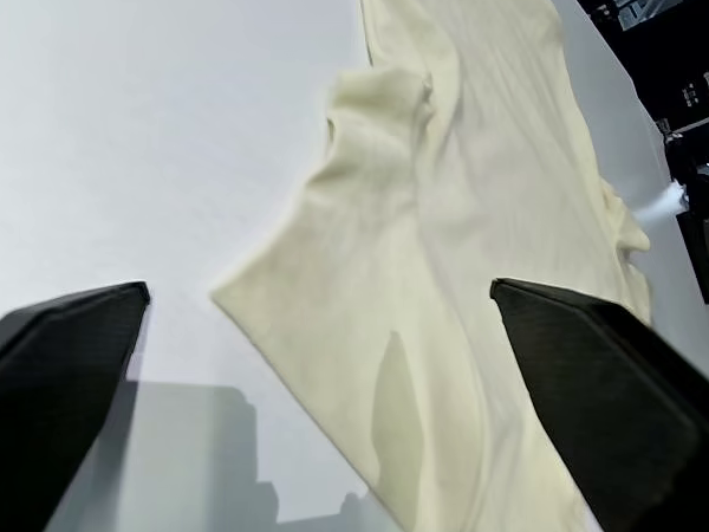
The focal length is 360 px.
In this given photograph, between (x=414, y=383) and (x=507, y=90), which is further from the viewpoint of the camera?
(x=507, y=90)

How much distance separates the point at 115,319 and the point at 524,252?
0.24m

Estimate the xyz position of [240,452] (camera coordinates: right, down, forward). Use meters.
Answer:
(-0.033, 0.054, 0.101)

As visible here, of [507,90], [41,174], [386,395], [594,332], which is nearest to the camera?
[594,332]

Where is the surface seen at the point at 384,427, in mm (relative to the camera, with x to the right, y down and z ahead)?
(11, 60, 130)

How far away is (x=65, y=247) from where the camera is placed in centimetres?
9.3

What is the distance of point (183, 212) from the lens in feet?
0.37

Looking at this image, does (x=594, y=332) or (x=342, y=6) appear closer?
(x=594, y=332)

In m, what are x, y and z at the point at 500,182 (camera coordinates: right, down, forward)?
(0.103, -0.059, 0.259)

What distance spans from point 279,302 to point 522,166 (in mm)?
251

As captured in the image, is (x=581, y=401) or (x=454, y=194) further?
(x=454, y=194)

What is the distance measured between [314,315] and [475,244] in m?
0.13

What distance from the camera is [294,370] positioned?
11.6 centimetres

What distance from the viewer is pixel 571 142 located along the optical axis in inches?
15.05

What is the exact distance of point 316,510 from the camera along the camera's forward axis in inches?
4.28

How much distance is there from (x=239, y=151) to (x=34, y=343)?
89 millimetres

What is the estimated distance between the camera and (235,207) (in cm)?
12.2

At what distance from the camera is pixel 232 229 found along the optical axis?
0.12 metres

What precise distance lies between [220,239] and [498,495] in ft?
0.52

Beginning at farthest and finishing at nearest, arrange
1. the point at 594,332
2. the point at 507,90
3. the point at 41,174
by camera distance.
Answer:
the point at 507,90, the point at 41,174, the point at 594,332

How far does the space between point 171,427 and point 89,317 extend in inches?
1.50

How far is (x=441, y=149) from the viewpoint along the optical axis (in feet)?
0.69

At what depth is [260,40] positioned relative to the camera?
15.3cm
